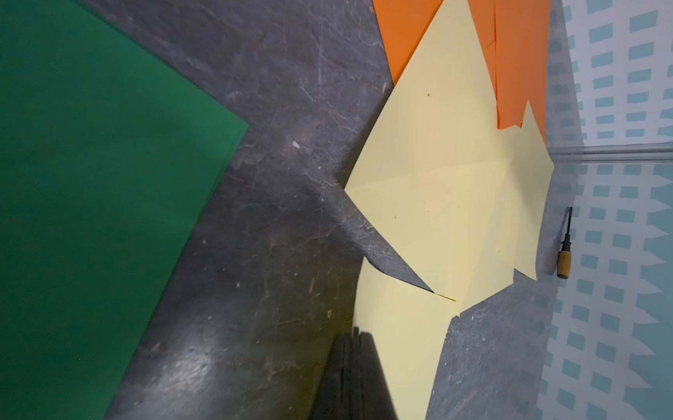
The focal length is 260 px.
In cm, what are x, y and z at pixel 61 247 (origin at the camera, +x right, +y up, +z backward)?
(-7.8, -1.0, -7.9)

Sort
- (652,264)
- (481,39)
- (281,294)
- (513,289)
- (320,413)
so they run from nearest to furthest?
(320,413) < (281,294) < (481,39) < (513,289) < (652,264)

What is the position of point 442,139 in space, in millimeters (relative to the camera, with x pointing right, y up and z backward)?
(84, 52, -200)

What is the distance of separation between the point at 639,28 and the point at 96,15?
2.296ft

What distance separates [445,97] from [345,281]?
0.498ft

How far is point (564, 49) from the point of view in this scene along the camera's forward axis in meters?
0.42

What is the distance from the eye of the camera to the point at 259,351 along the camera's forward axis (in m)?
0.12

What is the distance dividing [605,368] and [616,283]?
0.581 ft

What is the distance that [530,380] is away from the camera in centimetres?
48.6

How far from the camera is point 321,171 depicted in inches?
5.24

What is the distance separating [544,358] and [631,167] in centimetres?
50.2

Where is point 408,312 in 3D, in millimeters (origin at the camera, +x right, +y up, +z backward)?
(55, -72, -196)

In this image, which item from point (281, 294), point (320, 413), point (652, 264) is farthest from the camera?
point (652, 264)

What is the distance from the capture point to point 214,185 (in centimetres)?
10.2

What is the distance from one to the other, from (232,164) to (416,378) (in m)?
0.21

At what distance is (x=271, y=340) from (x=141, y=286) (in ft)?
0.19

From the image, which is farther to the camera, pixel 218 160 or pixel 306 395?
pixel 306 395

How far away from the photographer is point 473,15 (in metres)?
0.21

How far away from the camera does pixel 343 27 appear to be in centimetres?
13.2

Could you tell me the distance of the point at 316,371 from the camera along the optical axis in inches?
5.71

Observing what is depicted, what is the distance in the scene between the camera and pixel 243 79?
0.10 metres

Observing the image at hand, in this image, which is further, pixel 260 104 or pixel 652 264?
pixel 652 264
